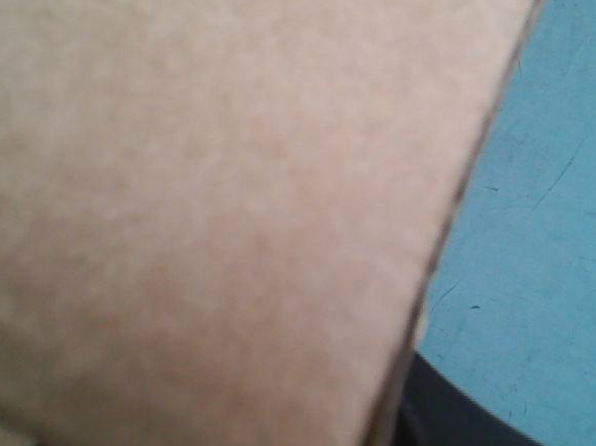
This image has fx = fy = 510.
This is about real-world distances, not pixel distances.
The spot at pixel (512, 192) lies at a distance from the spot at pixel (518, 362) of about eight centimetres.
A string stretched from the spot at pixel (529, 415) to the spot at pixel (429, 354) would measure five centimetres.
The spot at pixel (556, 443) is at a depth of twenty-two centimetres.
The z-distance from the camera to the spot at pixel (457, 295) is twenty-three centimetres.
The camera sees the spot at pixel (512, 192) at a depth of twenty-four centimetres.
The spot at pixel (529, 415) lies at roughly twenty-two centimetres from the camera.
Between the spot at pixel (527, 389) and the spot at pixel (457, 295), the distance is five centimetres.
